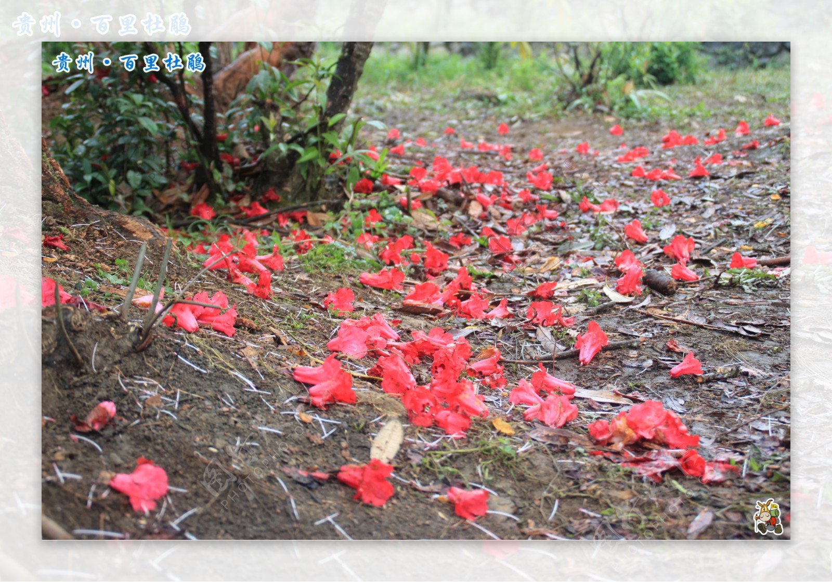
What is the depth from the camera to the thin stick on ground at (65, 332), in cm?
129.6
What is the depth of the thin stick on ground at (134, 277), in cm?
135.3
